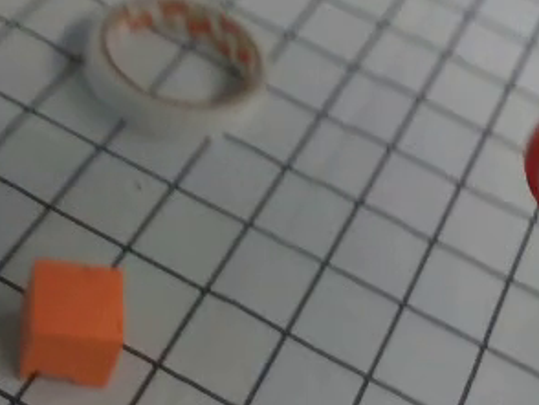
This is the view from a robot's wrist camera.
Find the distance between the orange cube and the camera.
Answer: 41 centimetres
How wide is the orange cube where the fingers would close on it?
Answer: 4 centimetres
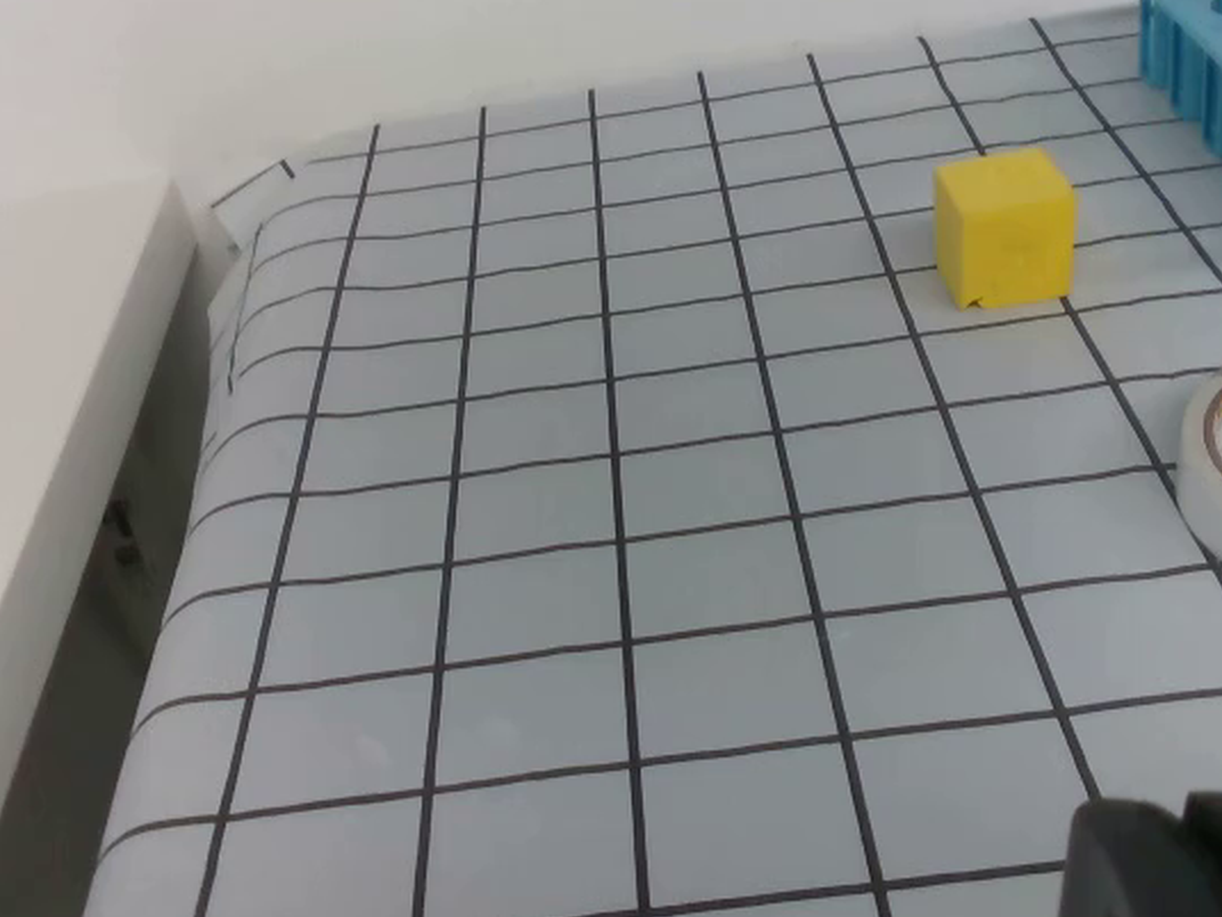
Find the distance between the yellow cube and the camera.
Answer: 44 centimetres
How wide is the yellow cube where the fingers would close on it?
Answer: 4 centimetres
